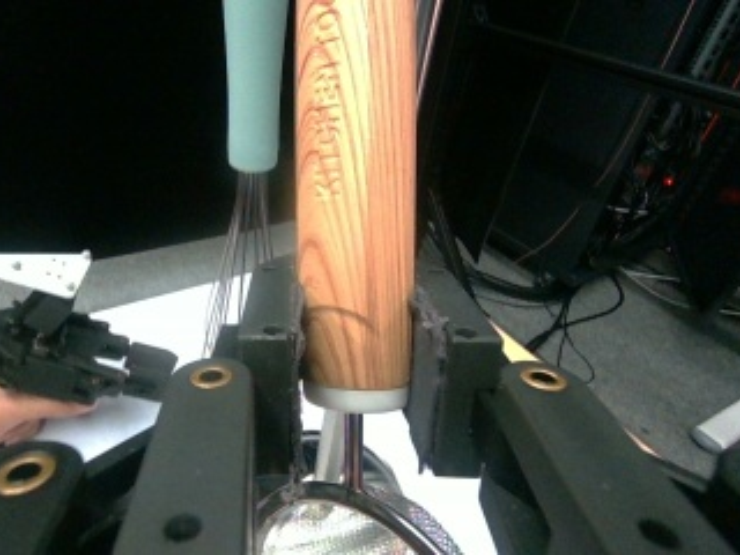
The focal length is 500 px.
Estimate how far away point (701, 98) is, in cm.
88.5
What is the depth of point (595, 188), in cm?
137.9
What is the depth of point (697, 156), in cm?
164.9
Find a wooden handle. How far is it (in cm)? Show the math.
Location: (354, 35)
Edge pixels: (299, 204), (415, 204)
Span in pixels = 415 - 299 = 116 px
Physical span ~ 2.1 cm
Distance = focal length * physical span / span in pixels = 500 * 2.1 / 116 = 9.1 cm
